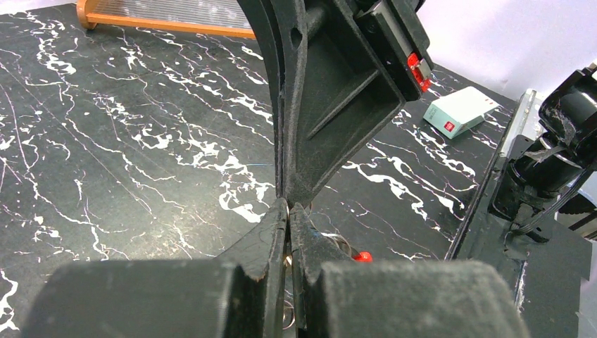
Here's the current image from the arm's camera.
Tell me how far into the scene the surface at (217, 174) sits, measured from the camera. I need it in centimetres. The surface at (217, 174) lies at roughly 33.1 centimeters from the camera.
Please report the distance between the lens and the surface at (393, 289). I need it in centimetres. Measured from the camera, the surface at (393, 289) is 3.1 centimeters away.
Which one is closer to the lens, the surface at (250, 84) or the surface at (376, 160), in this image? Between the surface at (250, 84) and the surface at (376, 160), the one that comes first in depth is the surface at (376, 160).
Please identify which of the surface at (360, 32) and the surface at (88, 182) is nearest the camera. Between the surface at (88, 182) and the surface at (360, 32), the nearer to the camera turns out to be the surface at (360, 32).
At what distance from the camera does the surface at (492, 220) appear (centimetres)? In this image, the depth of the surface at (492, 220) is roughly 36.0 centimeters.
